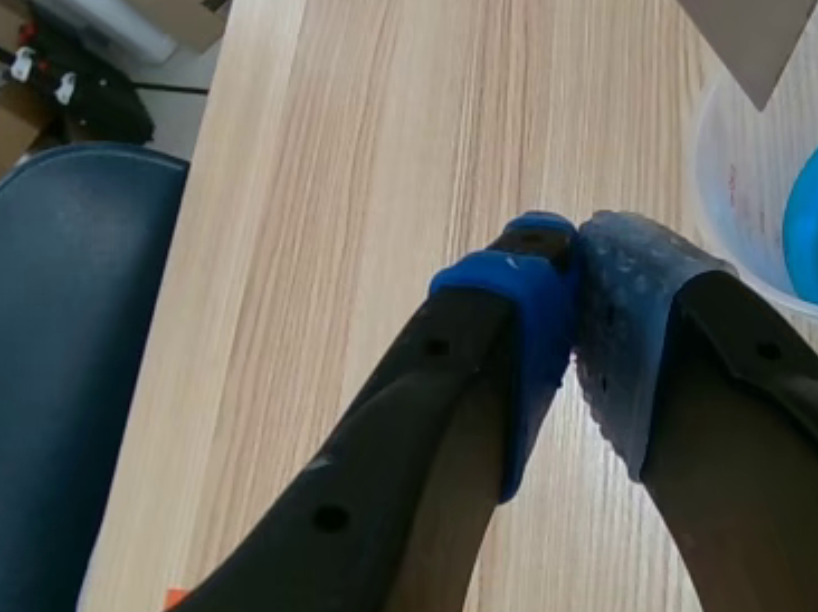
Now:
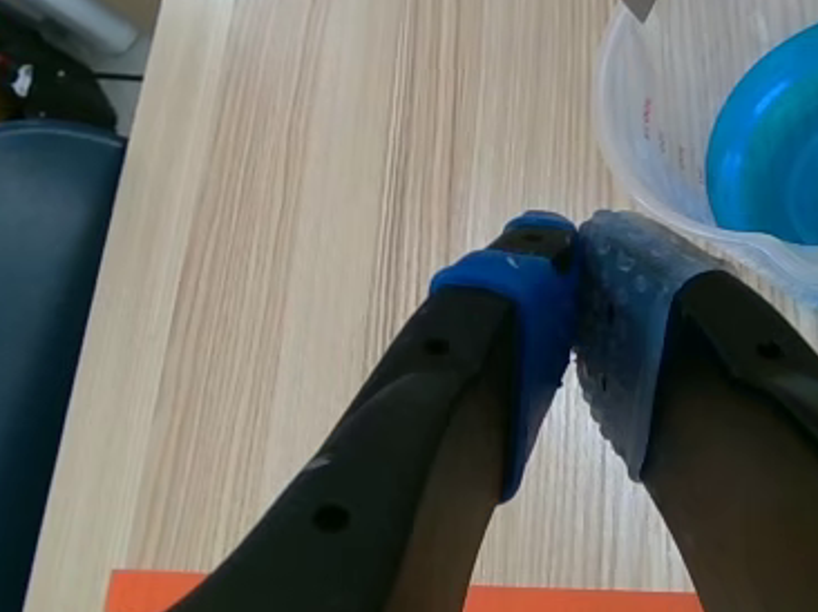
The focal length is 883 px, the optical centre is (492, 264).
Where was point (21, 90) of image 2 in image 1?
[63, 98]
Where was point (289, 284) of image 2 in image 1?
[352, 316]
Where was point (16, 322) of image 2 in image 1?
[76, 339]
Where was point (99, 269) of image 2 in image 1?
[157, 289]
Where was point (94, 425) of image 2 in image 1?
[153, 444]
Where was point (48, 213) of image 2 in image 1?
[110, 233]
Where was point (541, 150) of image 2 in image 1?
[609, 198]
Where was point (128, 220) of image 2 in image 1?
[189, 243]
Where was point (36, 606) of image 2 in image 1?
out of view
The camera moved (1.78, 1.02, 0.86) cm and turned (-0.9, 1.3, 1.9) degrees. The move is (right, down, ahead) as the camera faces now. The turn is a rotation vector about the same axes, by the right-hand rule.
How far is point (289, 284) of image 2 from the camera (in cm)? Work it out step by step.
Match in image 1: (352, 316)
Lens distortion: small
Corrected for the turn = (352, 316) rotated by (0.9, -1.3, -1.9) degrees = (333, 307)
Shift in x = 333 - 289 = 44 px
Pixels from centre = 333 - 492 = -159 px
Depth = (focal length * move right - pixels from centre * move ahead) / shift = (883 * 1.78 - (-159) * 0.86) / 44 = (1571.74 - (-136.74)) / 44 = 1708.48 / 44 = 38.8 cm
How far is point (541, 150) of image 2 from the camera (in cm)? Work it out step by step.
Match in image 1: (609, 198)
Lens distortion: small
Corrected for the turn = (609, 198) rotated by (0.9, -1.3, -1.9) degrees = (586, 181)
Shift in x = 586 - 541 = 45 px
Pixels from centre = 586 - 492 = 94 px
Depth = (focal length * move right - pixels from centre * move ahead) / shift = (883 * 1.78 - 94 * 0.86) / 45 = (1571.74 - 80.84) / 45 = 1490.9 / 45 = 33.1 cm
